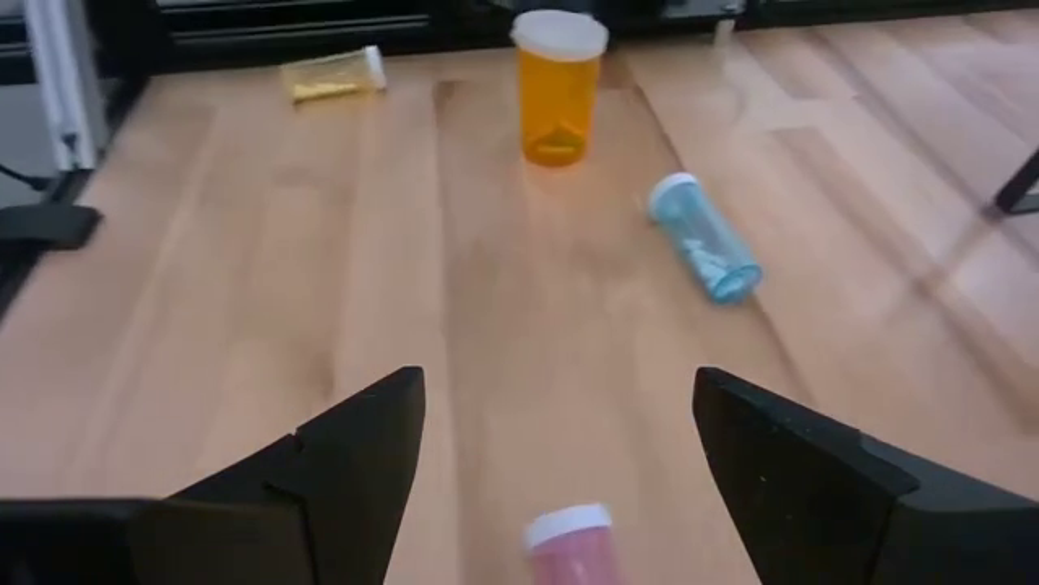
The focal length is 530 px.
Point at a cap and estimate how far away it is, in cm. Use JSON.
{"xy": [560, 34], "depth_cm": 25.8}
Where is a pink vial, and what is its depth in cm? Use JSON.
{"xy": [569, 535], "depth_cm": 14.9}
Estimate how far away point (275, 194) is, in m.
0.286
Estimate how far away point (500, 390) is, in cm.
20.7
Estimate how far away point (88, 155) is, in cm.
30.2
